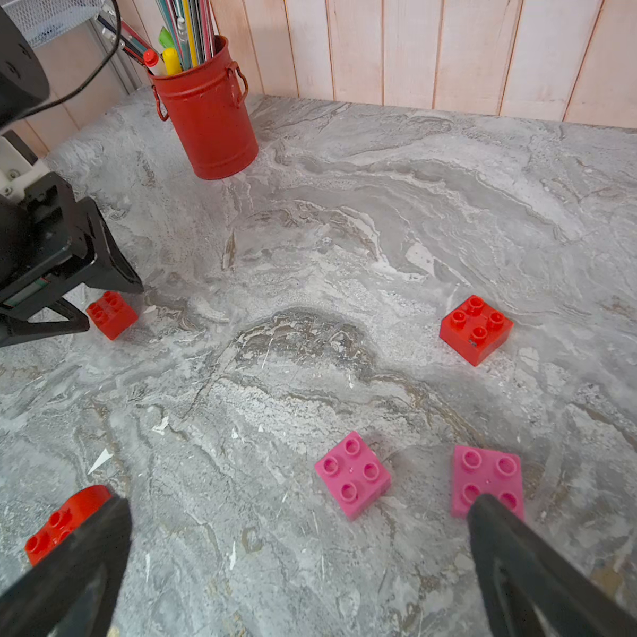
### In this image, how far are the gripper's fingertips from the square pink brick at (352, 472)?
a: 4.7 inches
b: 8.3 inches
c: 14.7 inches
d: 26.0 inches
a

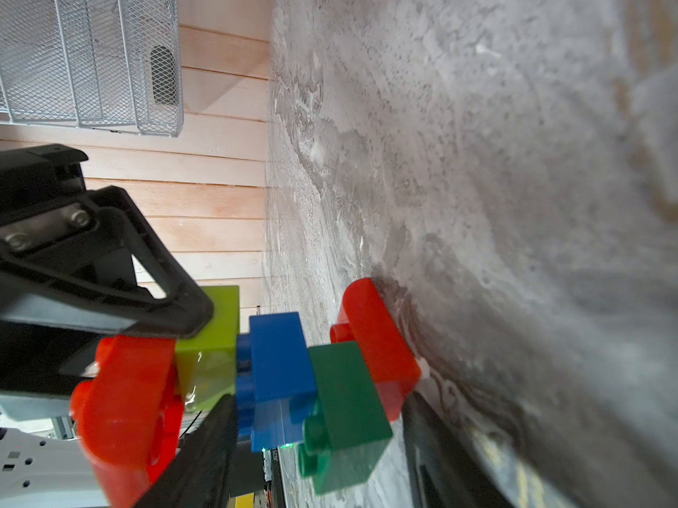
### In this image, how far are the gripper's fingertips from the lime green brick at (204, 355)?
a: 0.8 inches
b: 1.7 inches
b

